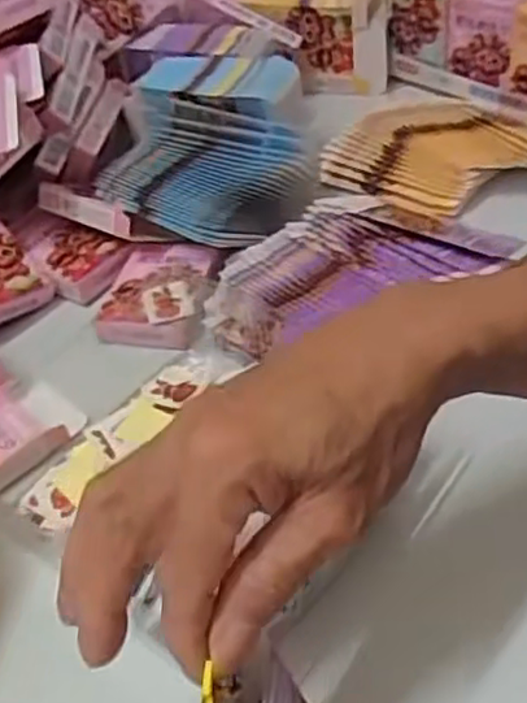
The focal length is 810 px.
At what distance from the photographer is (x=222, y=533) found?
258 mm

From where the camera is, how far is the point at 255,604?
0.269 meters

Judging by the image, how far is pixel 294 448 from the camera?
25.8 centimetres

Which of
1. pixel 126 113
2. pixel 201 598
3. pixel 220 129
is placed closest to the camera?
pixel 201 598

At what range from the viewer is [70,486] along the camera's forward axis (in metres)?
0.487

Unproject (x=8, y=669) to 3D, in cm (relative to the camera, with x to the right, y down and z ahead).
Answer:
(-12.8, 16.0, 41.6)

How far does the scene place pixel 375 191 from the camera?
2.182 ft

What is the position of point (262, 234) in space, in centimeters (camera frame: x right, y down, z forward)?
(0.0, -8.8, 60.7)

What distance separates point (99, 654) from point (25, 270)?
37.9 cm

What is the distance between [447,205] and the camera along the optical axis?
63.3 cm

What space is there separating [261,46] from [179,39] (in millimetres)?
76

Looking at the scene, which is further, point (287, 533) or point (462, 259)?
point (462, 259)

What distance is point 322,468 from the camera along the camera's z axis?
0.849 ft

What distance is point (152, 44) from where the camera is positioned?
751mm

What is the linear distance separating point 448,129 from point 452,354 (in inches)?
17.40

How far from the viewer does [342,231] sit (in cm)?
57.7

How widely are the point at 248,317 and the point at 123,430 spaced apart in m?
0.109

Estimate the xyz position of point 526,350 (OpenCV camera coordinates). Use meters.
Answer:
(0.099, 0.000, 0.299)

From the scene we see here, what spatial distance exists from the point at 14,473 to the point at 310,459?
28.1 centimetres

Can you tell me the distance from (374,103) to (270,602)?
663 millimetres

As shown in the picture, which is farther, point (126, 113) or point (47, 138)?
point (126, 113)

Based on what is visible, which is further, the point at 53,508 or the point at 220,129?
the point at 220,129

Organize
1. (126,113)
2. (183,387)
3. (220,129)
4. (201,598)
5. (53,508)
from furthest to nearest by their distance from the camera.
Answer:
(126,113) → (220,129) → (183,387) → (53,508) → (201,598)
